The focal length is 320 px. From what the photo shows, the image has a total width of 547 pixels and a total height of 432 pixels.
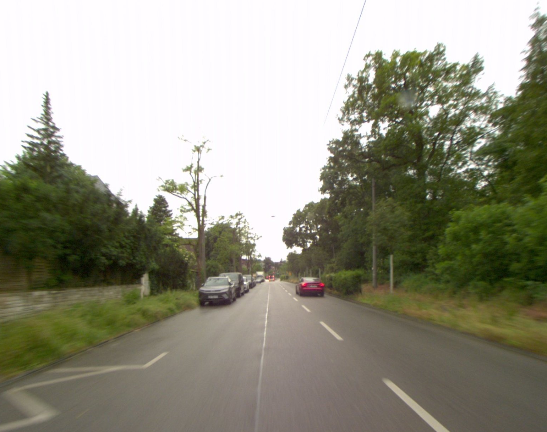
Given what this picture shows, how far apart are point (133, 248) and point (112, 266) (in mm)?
1626

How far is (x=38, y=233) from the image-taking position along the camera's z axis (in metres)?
10.6

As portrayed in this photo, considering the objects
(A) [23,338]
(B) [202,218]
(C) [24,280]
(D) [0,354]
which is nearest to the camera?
(D) [0,354]

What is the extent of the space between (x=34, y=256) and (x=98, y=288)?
5.03 meters

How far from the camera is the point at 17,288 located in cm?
1094

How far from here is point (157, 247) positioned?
21.8 metres

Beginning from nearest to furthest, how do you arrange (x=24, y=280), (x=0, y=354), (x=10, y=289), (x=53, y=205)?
(x=0, y=354)
(x=10, y=289)
(x=24, y=280)
(x=53, y=205)

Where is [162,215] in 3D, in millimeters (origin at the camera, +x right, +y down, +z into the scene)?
(-20762, 31, 60513)

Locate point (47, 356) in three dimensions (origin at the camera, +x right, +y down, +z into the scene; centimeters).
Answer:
(-450, 275, 596)

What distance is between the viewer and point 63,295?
1270 centimetres

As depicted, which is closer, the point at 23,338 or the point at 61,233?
the point at 23,338

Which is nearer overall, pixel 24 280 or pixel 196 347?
pixel 196 347

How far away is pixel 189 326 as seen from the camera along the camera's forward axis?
1058 centimetres

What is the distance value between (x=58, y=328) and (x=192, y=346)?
287 cm

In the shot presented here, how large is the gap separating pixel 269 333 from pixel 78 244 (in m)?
9.42

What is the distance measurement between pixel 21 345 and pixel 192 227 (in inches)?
763

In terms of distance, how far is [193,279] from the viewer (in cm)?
3528

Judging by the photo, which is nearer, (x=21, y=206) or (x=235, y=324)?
(x=235, y=324)

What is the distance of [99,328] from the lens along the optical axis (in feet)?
28.0

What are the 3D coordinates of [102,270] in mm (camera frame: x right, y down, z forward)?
(-8154, 2534, 15053)

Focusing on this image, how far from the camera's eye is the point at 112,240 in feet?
45.5

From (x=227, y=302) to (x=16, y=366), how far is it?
12.5m

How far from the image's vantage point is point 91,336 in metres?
7.58
